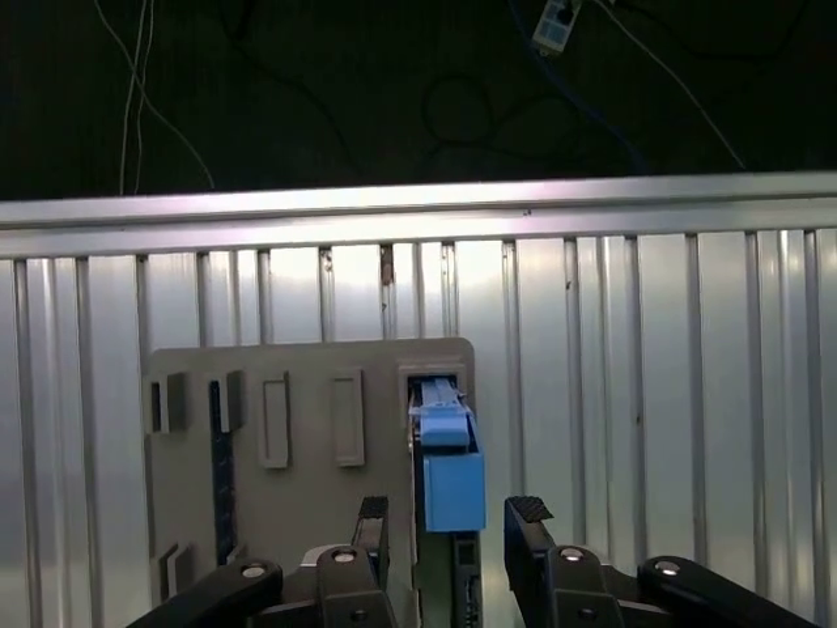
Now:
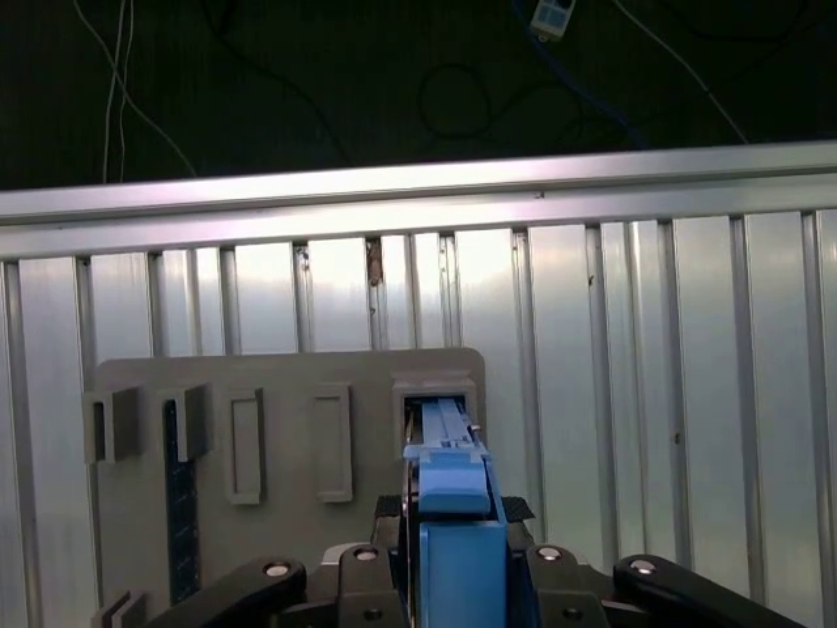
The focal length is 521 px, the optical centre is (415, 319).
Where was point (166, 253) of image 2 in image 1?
[212, 253]
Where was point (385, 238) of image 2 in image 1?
[396, 245]
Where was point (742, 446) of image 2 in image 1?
[692, 427]
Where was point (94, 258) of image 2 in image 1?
[151, 256]
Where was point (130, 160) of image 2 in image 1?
[147, 158]
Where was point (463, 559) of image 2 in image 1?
[455, 478]
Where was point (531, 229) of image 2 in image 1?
[519, 241]
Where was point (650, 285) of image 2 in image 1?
[617, 290]
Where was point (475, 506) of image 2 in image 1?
[460, 441]
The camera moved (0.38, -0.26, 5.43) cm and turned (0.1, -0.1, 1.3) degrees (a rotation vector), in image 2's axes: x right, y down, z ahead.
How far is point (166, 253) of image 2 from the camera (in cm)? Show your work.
Same point in image 1: (212, 253)
Lens distortion: small
Without the rotation = (212, 253) rotated by (-0.1, 0.1, -1.3) degrees = (212, 259)
Disparity in x = 212 - 166 = 46 px
Pixels from centre = 212 - 415 = -203 px
Depth = (focal length · move right - pixels from centre · move ahead) / disparity = (521 · 0.38 - (-203) · 5.43) / 46 = (197.98 - (-1102.29)) / 46 = 1300.27 / 46 = 28.3 cm
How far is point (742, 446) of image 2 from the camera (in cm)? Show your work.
Same point in image 1: (692, 427)
Lens distortion: small
Without the rotation = (692, 427) rotated by (-0.1, 0.1, -1.3) degrees = (696, 422)
Disparity in x = 696 - 742 = -46 px
Pixels from centre = 696 - 415 = 281 px
Depth = (focal length · move right - pixels from centre · move ahead) / disparity = (521 · 0.38 - 281 · 5.43) / (-46) = (197.98 - 1525.83) / (-46) = -1327.85 / (-46) = 28.9 cm
